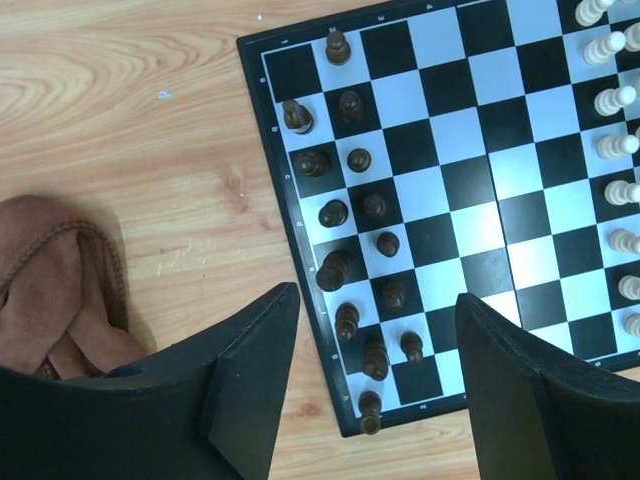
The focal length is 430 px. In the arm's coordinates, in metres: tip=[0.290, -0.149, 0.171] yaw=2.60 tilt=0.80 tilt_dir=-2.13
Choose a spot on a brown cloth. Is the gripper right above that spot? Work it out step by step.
Brown cloth: at (41, 322)
Where the gripper would land: (372, 256)
Offset right in the picture ≈ -0.205 m
Offset up in the picture ≈ -0.043 m
Picture right, in the arm's axes = (cos(yaw), sin(yaw)) = (cos(2.60), sin(2.60)) = (-0.857, 0.516)
Picture up, in the arm's axes = (-sin(yaw), cos(yaw)) = (-0.516, -0.857)
Move = offset right × picture right + offset up × picture up = -0.205 × (-0.857, 0.516) + (-0.043) × (-0.516, -0.857) = (0.198, -0.069) m
Goal = tip + move = (0.290, -0.149) + (0.198, -0.069) = (0.488, -0.218) m
Distance to move = √(0.198² + (-0.069)²) = 0.210 m
Lined up (within 0.02 m)? 0.210 ≥ 0.02, so no
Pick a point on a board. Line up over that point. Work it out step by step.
Board: at (480, 127)
Where the gripper would land: (372, 256)
Offset right in the picture ≈ 0.069 m
Offset up in the picture ≈ 0.086 m
Picture right, in the arm's axes = (cos(yaw), sin(yaw)) = (cos(2.60), sin(2.60)) = (-0.857, 0.516)
Picture up, in the arm's axes = (-sin(yaw), cos(yaw)) = (-0.516, -0.857)
Move = offset right × picture right + offset up × picture up = 0.069 × (-0.857, 0.516) + 0.086 × (-0.516, -0.857) = (-0.104, -0.038) m
Goal = tip + move = (0.290, -0.149) + (-0.104, -0.038) = (0.186, -0.187) m
Distance to move = √((-0.104)² + (-0.038)²) = 0.111 m
Lined up before moving (within 0.02 m)? 0.111 ≥ 0.02, so no
